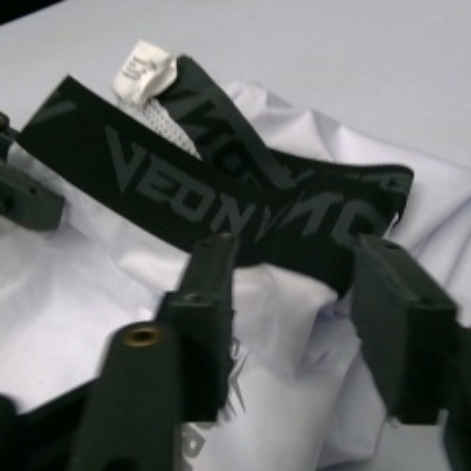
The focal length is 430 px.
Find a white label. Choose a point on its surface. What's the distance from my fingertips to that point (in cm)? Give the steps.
Where the fingertips would meet: at (286, 260), depth ≈ 11.2 cm
White label: at (148, 73), depth ≈ 17.4 cm
Ahead = object depth − fingertip depth = 17.4 − 11.2 = 6.2 cm
Right of the fingertips ≈ -5.2 cm
Down from the fingertips ≈ -7.3 cm
Distance = √(ahead² + right² + down²) = √(6.2² + (-5.2)² + (-7.3)²) = 10.9 cm
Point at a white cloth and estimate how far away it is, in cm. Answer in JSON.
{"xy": [67, 283], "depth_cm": 19.1}
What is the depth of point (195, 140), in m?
0.18
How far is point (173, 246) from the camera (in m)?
0.17
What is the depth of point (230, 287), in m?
0.09
